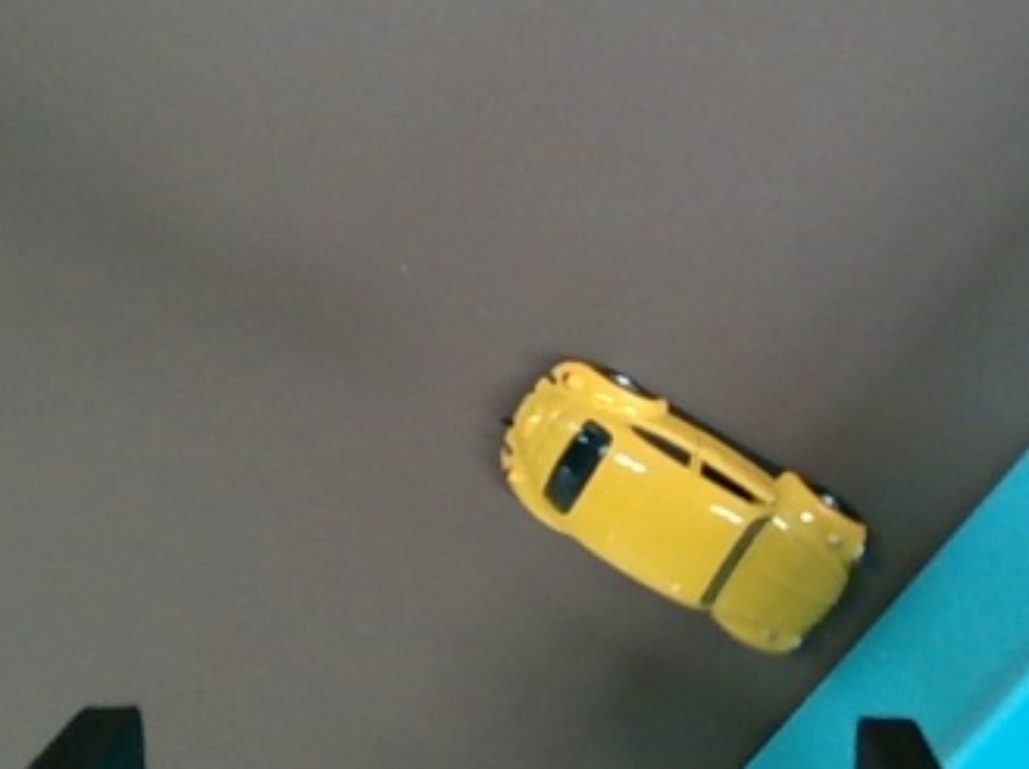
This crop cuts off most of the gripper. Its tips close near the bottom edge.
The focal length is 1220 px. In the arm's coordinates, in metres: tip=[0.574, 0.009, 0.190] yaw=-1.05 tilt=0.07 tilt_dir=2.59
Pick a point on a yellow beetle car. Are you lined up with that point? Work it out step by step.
Yellow beetle car: pixel (605, 461)
Where the gripper would land: (581, 434)
Gap right in the image ≈ 0.007 m
Gap up in the image ≈ -0.006 m
Image right, in the arm's axes = (cos(yaw), sin(yaw)) = (cos(-1.05), sin(-1.05)) = (0.498, -0.867)
Image up, in the arm's axes = (-sin(yaw), cos(yaw)) = (0.867, 0.498)
Move = gap right × image right + gap up × image up = 0.007 × (0.498, -0.867) + (-0.006) × (0.867, 0.498) = (-0.002, -0.009) m
Target = tip + move = (0.574, 0.009) + (-0.002, -0.009) = (0.572, 0.000) m
Length of the move = √((-0.002)² + (-0.009)²) = 0.009 m
Lined up (within 0.02 m)? 0.009 < 0.02, so yes
